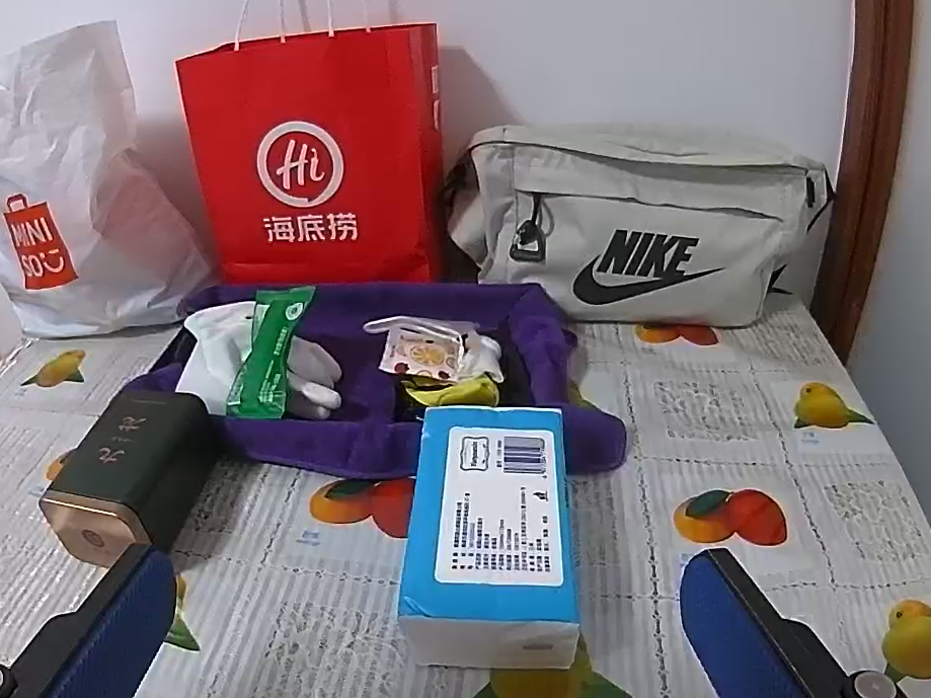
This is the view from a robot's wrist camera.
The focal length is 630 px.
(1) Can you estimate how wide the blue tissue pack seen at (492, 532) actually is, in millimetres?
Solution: Approximately 86 millimetres.
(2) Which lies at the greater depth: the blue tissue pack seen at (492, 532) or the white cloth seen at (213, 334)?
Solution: The white cloth.
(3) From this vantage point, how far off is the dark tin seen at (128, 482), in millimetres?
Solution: Approximately 355 millimetres.
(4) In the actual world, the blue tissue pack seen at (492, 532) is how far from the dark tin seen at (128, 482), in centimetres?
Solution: Approximately 22.5 centimetres.
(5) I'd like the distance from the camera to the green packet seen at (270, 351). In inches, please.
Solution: Approximately 18.7 inches.
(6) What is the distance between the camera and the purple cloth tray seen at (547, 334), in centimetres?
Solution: Approximately 50.6 centimetres.
